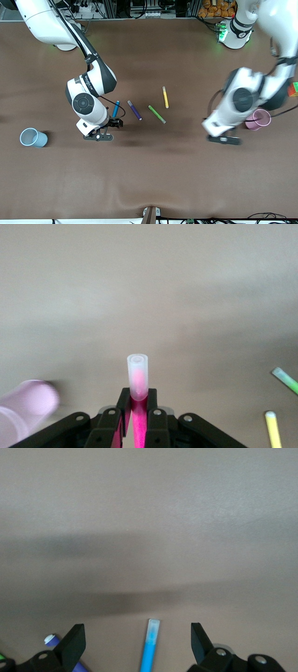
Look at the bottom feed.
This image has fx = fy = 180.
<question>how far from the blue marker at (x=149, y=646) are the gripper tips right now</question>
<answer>Around 117 millimetres</answer>
